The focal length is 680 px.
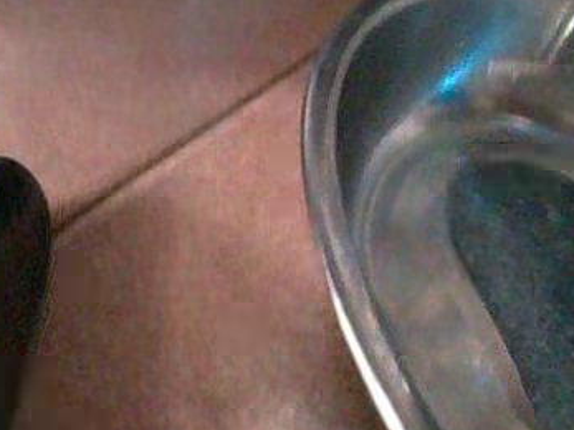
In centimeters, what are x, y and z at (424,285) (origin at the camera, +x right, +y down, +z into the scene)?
(2.3, 1.2, 11.9)

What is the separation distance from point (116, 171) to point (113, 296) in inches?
1.10

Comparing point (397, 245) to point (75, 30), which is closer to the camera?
point (397, 245)

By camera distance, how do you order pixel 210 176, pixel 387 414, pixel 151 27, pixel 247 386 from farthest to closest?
pixel 151 27 → pixel 210 176 → pixel 247 386 → pixel 387 414

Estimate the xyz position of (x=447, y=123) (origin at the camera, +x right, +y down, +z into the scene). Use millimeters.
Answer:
(36, -21, 156)

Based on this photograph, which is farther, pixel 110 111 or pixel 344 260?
pixel 110 111

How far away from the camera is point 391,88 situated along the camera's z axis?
151mm

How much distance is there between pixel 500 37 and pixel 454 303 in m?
0.082

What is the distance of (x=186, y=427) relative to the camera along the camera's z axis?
0.104 meters

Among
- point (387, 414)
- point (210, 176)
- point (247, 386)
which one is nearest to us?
point (387, 414)

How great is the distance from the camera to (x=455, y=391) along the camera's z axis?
10.7cm

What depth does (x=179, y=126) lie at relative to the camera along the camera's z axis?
0.463 feet

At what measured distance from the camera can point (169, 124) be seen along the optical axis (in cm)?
14.0

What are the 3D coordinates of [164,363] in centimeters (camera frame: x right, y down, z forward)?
(-2.0, 2.4, 10.9)

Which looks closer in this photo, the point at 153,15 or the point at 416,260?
the point at 416,260

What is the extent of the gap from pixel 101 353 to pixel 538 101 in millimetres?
126

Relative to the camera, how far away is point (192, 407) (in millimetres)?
106

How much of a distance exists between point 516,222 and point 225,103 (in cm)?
6.6

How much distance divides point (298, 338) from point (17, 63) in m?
0.081

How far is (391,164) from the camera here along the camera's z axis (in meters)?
0.143

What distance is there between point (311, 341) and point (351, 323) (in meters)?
0.025

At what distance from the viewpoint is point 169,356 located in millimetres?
110

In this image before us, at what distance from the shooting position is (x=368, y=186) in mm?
138
